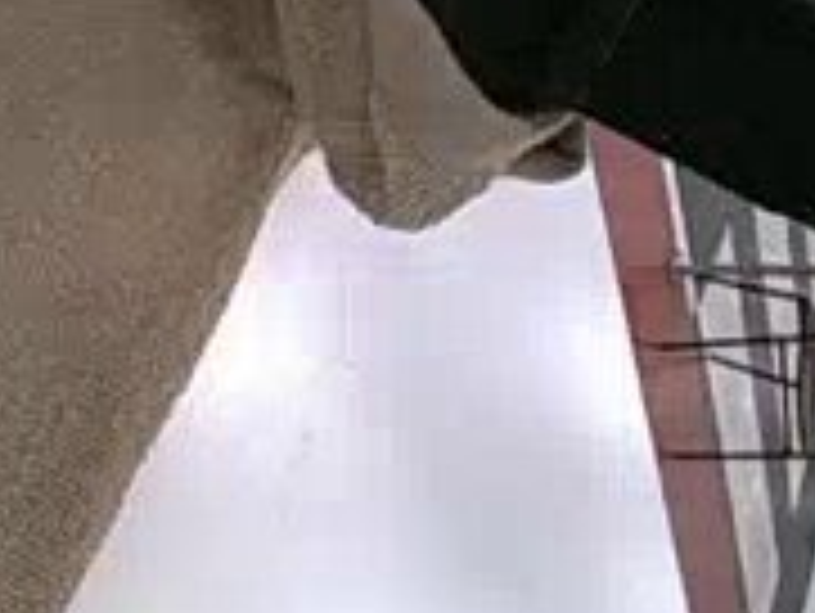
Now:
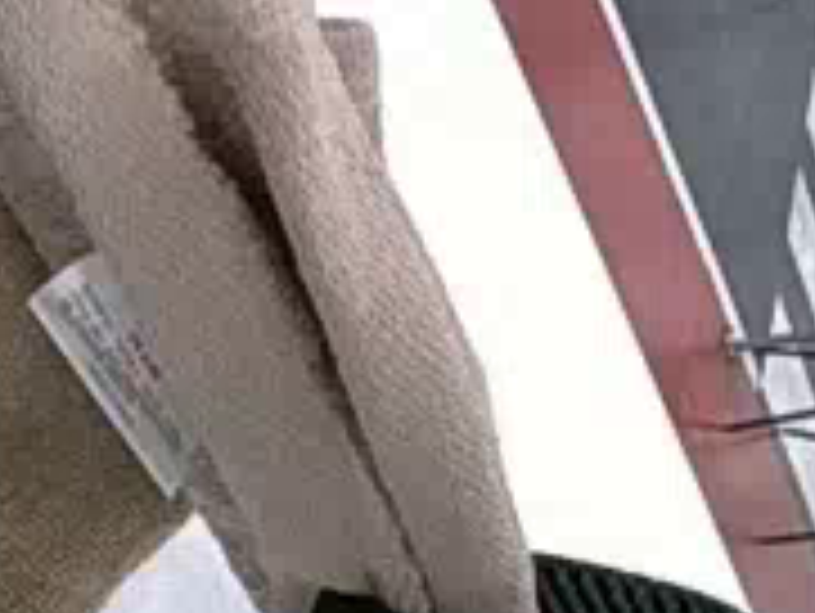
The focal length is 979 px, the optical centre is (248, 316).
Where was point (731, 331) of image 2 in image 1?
[678, 255]
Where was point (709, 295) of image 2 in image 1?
[663, 218]
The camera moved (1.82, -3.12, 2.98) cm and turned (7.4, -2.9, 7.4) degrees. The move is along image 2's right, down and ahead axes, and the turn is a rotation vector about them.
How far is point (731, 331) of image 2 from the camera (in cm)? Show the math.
Same point in image 1: (678, 255)
Lens distortion: small
Without the rotation = (678, 255) rotated by (-7.4, 2.9, -7.4) degrees = (733, 322)
Parallax in y = 322 - 331 = -9 px, too small to triangulate
Depth by eye ≈ 345.5 cm
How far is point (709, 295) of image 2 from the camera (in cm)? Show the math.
Same point in image 1: (663, 218)
Lens distortion: small
Without the rotation = (663, 218) rotated by (-7.4, 2.9, -7.4) degrees = (711, 287)
Parallax in y = 287 - 295 = -8 px, too small to triangulate
Depth by eye ≈ 332.0 cm
